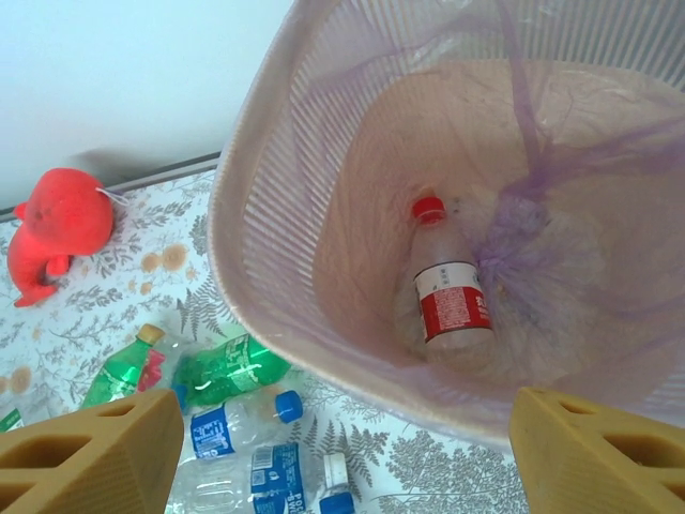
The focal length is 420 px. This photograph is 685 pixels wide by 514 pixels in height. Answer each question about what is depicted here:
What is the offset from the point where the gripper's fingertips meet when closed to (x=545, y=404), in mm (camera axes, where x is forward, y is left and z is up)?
(-13, -38, 5)

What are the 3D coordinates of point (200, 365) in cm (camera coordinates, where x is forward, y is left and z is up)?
(46.6, 15.8, -12.1)

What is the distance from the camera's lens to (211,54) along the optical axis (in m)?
0.485

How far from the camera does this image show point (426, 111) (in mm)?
333

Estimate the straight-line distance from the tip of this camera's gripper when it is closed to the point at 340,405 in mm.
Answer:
381

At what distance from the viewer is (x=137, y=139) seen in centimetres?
62.2

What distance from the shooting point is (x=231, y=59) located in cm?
49.5

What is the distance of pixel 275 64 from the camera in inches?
8.53

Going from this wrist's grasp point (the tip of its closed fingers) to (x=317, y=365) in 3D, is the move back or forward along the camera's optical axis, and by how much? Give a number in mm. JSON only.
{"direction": "forward", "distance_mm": 67}

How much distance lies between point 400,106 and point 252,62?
0.266m

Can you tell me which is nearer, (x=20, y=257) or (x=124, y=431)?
(x=124, y=431)

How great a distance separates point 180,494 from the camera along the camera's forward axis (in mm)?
431

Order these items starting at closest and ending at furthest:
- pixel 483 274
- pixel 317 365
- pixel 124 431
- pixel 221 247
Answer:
pixel 124 431, pixel 317 365, pixel 221 247, pixel 483 274

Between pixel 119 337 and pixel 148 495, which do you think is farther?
pixel 119 337

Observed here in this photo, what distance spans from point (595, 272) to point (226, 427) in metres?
0.393

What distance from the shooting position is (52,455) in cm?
7.2

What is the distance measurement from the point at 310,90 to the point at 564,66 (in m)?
0.166

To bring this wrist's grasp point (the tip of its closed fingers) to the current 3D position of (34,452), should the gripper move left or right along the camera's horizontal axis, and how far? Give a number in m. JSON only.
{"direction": "left", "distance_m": 0.053}

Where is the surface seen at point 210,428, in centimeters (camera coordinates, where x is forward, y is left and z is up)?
(43.4, 13.8, -17.9)

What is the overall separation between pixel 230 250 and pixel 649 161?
0.937 ft

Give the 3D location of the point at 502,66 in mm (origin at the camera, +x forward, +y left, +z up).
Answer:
(284, -108, 128)

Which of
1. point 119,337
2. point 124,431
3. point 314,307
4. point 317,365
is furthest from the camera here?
point 119,337

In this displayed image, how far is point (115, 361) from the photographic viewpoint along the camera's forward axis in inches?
19.57

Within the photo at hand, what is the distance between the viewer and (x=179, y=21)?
1.455 feet

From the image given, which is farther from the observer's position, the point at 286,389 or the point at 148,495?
the point at 286,389

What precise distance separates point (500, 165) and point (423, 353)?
193 millimetres

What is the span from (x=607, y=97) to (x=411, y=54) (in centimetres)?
13.2
